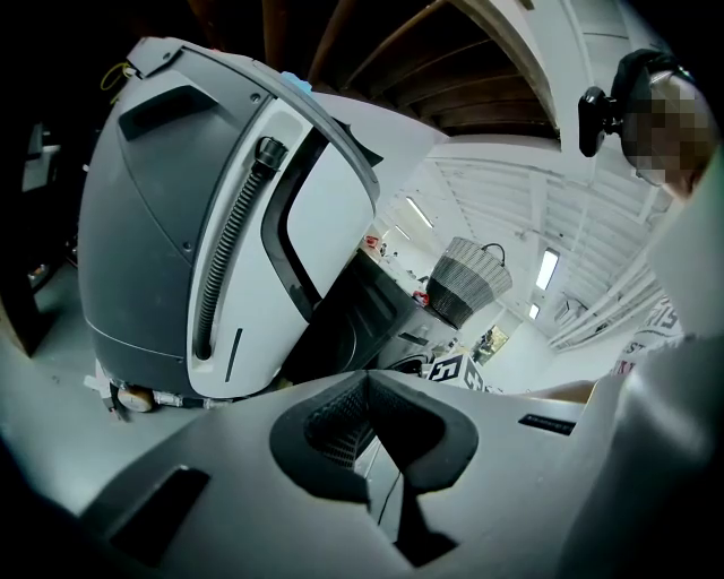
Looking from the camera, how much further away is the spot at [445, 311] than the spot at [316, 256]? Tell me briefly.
By about 487 mm.
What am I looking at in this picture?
A tilted fisheye view over a pale gripper shows a large grey and white machine with a ribbed hose, in a bright white room with a woven basket and a person at the right edge.
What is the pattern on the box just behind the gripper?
Bold black and white block shapes
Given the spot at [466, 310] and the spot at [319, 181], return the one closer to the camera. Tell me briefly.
Pretty sure it's the spot at [319, 181].
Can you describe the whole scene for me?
The view is tilted and strongly curved, with a pale gripper with black pads along the bottom and a big grey and white machine on the left. Behind it are dark appliances, a woven basket and a white ceiling with bright strip lights, while dark wooden beams or slats run across the top. At the right edge is a person with a blurred face and something black strapped to their head.
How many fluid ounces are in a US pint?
16 US fluid ounces
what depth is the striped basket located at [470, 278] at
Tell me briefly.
The camera is 788 mm from the striped basket located at [470, 278].
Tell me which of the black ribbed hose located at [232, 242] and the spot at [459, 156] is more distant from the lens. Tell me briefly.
The spot at [459, 156] is more distant.
